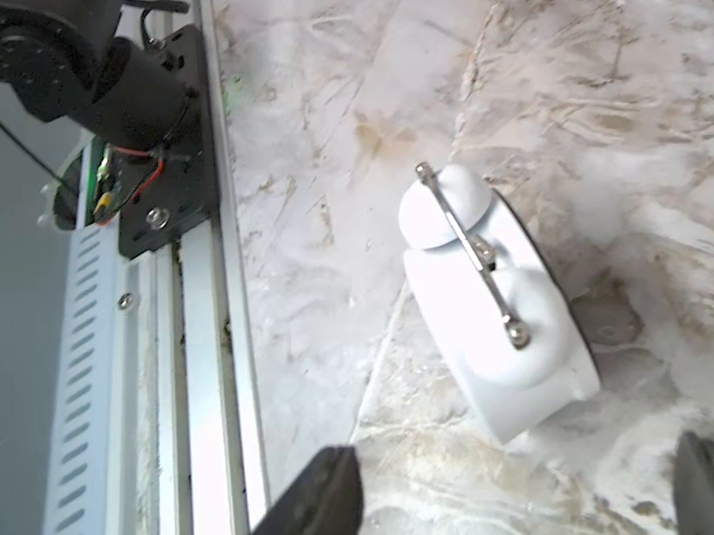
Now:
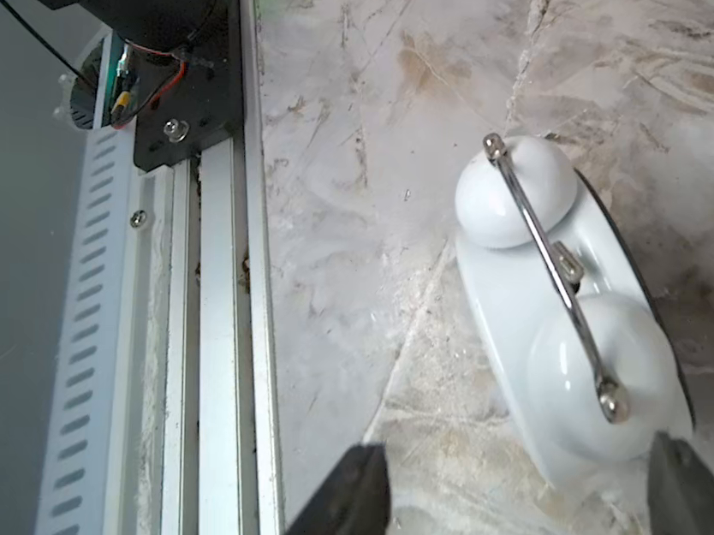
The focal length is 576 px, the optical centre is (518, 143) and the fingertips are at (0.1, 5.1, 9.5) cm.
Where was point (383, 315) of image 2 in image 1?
[353, 349]
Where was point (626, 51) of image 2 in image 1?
[542, 104]
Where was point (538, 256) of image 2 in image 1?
[461, 248]
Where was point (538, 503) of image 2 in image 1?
[495, 482]
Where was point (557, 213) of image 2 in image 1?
[476, 216]
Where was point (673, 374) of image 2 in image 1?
[567, 317]
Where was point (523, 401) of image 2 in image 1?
[473, 388]
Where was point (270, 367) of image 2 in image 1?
[254, 413]
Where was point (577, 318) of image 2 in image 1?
[490, 285]
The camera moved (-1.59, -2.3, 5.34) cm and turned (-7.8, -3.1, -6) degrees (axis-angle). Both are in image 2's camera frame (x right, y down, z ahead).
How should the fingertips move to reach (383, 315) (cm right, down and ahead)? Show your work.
In image 1: (353, 349)
Lens distortion: small
With the camera's turn undone = (353, 349) rotated by (7.8, 3.1, 6) degrees = (376, 246)
Disparity in y = 246 - 315 = -69 px
Pixels from centre = 246 - 143 = 103 px
Depth = (focal length * move down - pixels from centre * move ahead) / disparity = (576 * (-2.3) - 103 * 5.34) / (-69) = (-1324.8 - 550.02) / (-69) = -1874.82 / (-69) = 27.2 cm
Right of the camera ≈ -6.4 cm
Down from the camera ≈ 7.6 cm
Offset = (right, down, depth) - fingertips = (-6.4, 7.6, 27.2) - (0.1, 5.1, 9.5) = (-6.5, 2.5, 17.7) cm
Between the fingers? no
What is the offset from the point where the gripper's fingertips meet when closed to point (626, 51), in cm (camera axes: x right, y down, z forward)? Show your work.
In image 1: (542, 104)
Lens distortion: small
With the camera's turn undone = (542, 104) rotated by (7.8, 3.1, 6) degrees = (582, 28)
Disparity in x = 582 - 626 = -44 px
Pixels from centre = 582 - 518 = 64 px
Depth = (focal length * move right - pixels from centre * move ahead) / disparity = (576 * (-1.59) - 64 * 5.34) / (-44) = (-915.84 - 341.76) / (-44) = -1257.6 / (-44) = 28.6 cm
Right of the camera ≈ 5.4 cm
Down from the camera ≈ -4.2 cm
Offset = (right, down, depth) - fingertips = (5.4, -4.2, 28.6) - (0.1, 5.1, 9.5) = (5.3, -9.3, 19.1) cm
Between the fingers? no
